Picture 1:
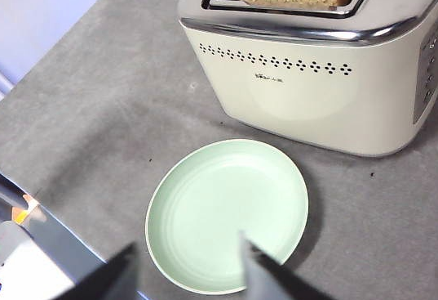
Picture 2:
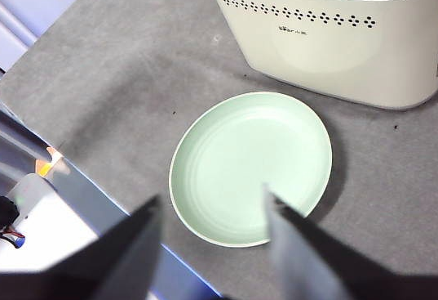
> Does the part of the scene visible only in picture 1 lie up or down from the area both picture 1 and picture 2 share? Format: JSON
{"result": "up"}
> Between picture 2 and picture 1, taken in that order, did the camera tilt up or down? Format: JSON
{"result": "up"}
